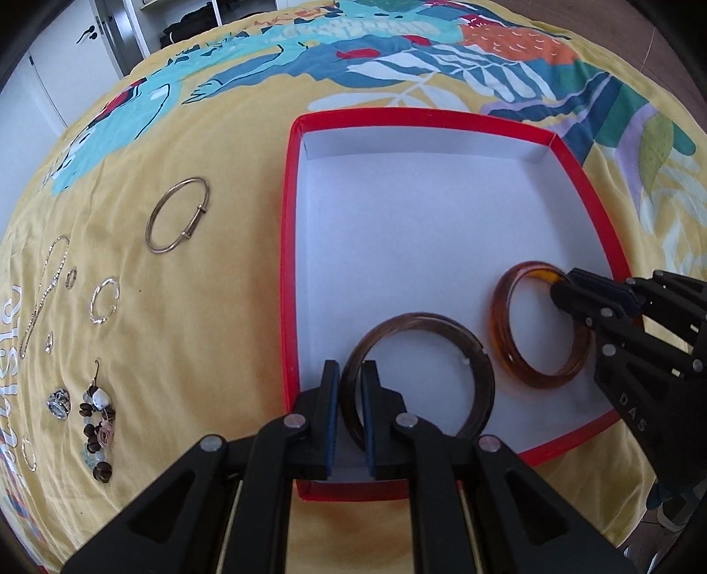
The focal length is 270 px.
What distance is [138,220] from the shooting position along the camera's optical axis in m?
0.172

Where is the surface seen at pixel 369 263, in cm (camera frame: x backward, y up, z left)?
(-14.7, 1.9, -1.0)

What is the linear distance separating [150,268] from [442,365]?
0.649ft

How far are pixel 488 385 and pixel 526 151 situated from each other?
0.613 ft

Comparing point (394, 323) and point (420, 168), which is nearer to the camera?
point (394, 323)

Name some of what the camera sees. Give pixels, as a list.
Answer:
- silver hoop (105, 300)
- dark brown bangle (469, 353)
- gold bangle (177, 217)
- amber bangle (522, 367)
- silver ring (58, 403)
- thin chain (44, 292)

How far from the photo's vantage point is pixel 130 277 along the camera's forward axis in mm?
152

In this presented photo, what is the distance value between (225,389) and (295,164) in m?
0.127

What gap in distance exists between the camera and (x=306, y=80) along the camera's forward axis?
8.76 inches

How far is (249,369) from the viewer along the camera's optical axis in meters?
0.125

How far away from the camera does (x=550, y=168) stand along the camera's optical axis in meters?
0.157

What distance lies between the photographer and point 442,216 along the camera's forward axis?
158 millimetres

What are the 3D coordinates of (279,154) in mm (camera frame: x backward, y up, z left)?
(-180, 108, 54)

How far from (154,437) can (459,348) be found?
0.177 metres

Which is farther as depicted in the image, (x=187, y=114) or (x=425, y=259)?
(x=187, y=114)

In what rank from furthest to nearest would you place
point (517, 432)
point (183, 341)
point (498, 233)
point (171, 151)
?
point (171, 151), point (498, 233), point (183, 341), point (517, 432)

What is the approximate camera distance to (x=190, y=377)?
0.124 metres

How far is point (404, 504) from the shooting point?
0.100 metres
